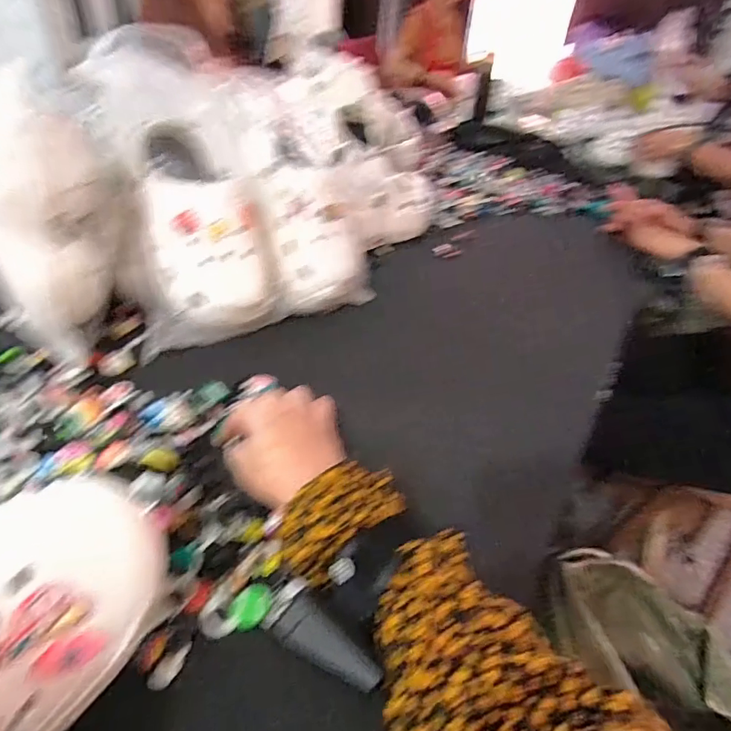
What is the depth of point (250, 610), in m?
0.321
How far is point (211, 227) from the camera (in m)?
0.460
